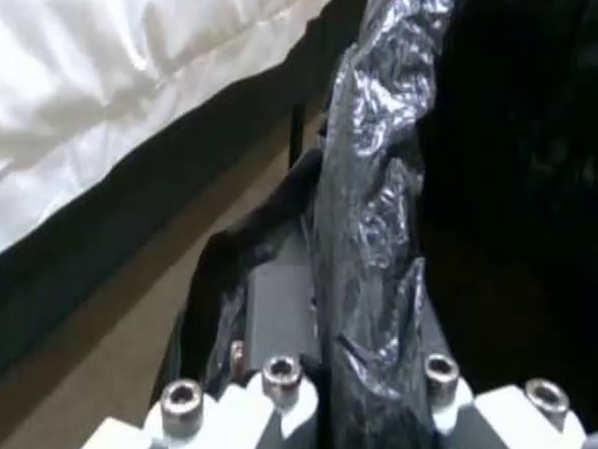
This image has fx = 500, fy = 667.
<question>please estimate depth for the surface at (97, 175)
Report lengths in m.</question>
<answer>about 0.366 metres</answer>
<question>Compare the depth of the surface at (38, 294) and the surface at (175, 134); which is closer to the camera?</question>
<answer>the surface at (38, 294)</answer>
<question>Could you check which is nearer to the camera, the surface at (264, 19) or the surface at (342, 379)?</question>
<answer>the surface at (342, 379)</answer>
